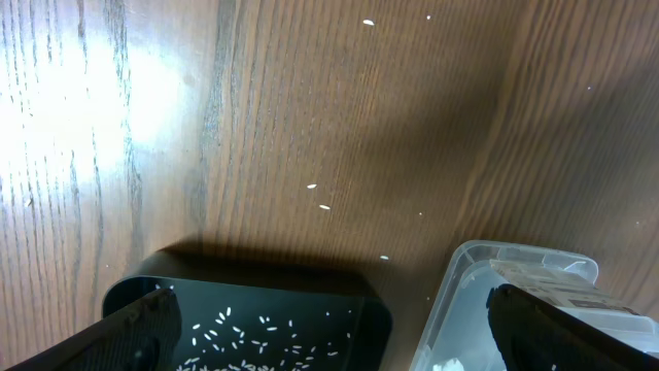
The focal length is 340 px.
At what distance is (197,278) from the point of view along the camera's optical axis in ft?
0.713

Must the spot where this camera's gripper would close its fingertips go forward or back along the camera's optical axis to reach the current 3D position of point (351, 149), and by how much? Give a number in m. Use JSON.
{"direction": "forward", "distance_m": 0.140}

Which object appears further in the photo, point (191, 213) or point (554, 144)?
point (554, 144)

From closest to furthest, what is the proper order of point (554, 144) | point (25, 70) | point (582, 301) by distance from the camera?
point (25, 70) → point (582, 301) → point (554, 144)

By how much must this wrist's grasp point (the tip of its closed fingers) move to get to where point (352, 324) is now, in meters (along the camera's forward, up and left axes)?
(0.187, -0.083, -0.019)

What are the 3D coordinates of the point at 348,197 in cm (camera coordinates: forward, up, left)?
(24.7, -0.8, -1.2)

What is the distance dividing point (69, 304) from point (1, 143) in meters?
0.120

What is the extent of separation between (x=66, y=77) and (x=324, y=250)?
0.200m

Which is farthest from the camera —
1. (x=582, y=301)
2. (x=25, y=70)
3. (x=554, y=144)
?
(x=554, y=144)

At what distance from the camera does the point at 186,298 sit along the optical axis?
0.826 feet

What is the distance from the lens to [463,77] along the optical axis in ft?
0.754

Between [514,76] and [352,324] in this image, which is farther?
[352,324]

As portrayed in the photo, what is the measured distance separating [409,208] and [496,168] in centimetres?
7.4

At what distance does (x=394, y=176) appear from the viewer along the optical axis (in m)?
0.246

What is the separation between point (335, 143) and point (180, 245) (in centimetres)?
13.3

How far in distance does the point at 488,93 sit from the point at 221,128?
0.186 meters

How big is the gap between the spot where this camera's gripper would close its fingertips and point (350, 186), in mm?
153

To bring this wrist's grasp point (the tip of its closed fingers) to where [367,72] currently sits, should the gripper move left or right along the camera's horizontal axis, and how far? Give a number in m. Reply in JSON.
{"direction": "right", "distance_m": 0.024}

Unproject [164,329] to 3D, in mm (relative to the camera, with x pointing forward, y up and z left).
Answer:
(91, -39, 46)

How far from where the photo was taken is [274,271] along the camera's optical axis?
24.7 cm

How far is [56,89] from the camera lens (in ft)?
0.647

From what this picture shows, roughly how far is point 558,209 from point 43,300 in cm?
40.5

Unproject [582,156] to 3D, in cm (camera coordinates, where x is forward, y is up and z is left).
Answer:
(26.4, 2.4, -20.0)

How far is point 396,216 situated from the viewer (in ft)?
0.845

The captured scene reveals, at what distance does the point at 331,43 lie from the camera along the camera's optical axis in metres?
0.211

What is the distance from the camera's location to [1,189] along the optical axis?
0.211m
